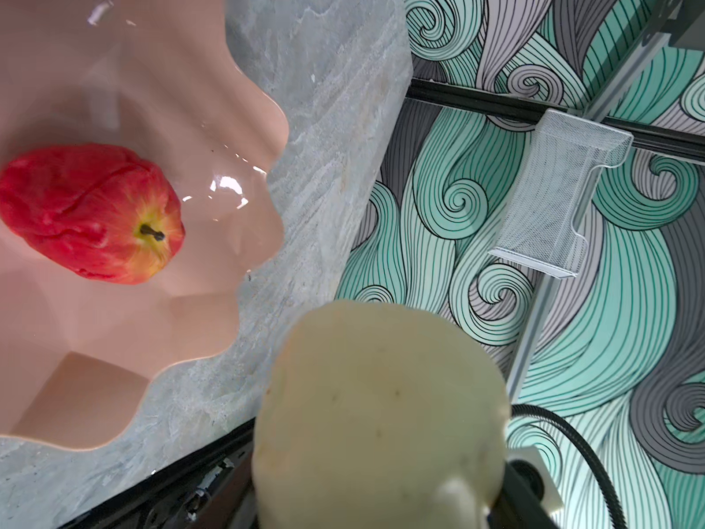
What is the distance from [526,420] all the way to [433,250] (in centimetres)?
39.2

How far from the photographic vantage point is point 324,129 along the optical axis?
0.418 metres

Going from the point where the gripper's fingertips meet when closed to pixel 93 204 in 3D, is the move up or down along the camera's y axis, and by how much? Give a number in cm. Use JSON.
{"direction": "up", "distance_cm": 7.9}

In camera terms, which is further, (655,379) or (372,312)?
(655,379)

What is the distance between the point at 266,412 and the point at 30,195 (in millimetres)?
155

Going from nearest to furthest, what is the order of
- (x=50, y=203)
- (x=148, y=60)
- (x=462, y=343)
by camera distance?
(x=462, y=343) < (x=50, y=203) < (x=148, y=60)

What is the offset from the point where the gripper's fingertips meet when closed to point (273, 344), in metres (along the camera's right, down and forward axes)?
(-0.128, 0.067, 0.385)

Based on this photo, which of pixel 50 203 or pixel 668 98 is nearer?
pixel 50 203

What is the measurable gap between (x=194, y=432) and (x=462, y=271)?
55.8 centimetres

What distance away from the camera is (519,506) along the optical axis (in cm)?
6.2

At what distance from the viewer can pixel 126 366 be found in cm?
20.7

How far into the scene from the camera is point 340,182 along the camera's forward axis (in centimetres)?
50.9

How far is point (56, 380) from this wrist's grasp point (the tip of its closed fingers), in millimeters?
192

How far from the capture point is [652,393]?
1.748 ft

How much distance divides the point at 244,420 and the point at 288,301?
18.2 centimetres

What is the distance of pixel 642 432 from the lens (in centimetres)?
53.1

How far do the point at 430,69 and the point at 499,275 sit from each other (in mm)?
464

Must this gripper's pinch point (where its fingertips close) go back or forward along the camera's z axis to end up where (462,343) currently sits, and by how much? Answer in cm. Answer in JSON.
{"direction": "back", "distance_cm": 1.9}

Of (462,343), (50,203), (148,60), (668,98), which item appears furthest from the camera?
(668,98)

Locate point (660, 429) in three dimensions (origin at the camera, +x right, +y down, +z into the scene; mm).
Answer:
(588, 293, 523)

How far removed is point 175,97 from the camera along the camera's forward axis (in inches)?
8.03

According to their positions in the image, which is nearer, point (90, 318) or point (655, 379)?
point (90, 318)

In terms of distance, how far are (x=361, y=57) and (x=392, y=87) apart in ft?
0.533

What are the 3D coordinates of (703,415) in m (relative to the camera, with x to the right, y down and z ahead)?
(0.654, 0.262, 0.507)

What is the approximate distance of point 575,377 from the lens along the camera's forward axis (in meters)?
0.572

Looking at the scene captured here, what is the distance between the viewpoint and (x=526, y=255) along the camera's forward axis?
54.6 centimetres

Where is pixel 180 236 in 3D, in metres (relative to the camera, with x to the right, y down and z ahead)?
(-0.105, -0.016, 0.189)
